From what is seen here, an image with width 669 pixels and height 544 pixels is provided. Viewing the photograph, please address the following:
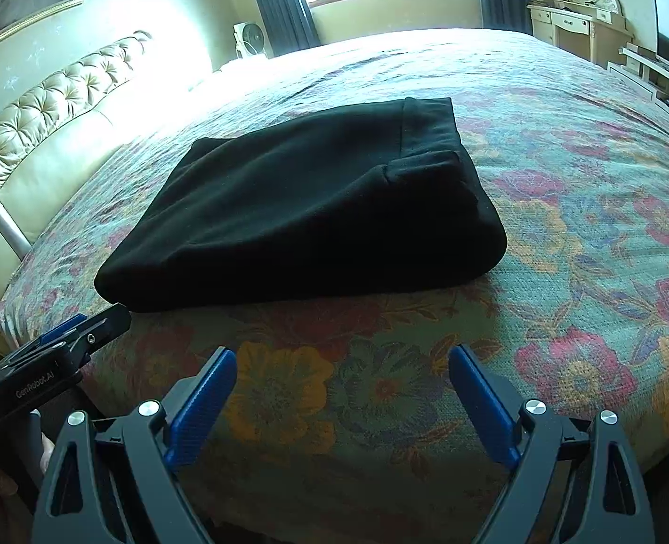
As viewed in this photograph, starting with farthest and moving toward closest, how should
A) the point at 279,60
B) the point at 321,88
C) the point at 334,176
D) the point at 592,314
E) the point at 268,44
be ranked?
the point at 268,44 > the point at 279,60 > the point at 321,88 > the point at 334,176 > the point at 592,314

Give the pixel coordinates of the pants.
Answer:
(305, 209)

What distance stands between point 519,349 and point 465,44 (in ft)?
3.52

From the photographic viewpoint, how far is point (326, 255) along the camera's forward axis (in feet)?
0.54

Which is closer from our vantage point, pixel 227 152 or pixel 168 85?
pixel 227 152

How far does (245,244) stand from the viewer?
172 millimetres

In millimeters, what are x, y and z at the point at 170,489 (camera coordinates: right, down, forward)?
(-34, 45, 39)

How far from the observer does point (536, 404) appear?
64mm

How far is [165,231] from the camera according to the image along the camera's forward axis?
0.22 metres

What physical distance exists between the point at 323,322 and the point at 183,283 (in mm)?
109

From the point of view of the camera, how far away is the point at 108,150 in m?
0.91

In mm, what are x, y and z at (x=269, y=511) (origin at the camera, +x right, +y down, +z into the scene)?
(-35, 123, 108)

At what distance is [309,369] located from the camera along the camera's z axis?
0.15 m

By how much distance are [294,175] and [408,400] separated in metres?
0.18

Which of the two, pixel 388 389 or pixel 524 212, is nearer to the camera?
pixel 388 389

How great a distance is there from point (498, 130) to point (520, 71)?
404 mm

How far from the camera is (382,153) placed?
0.676 feet

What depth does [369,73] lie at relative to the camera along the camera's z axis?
54.4cm
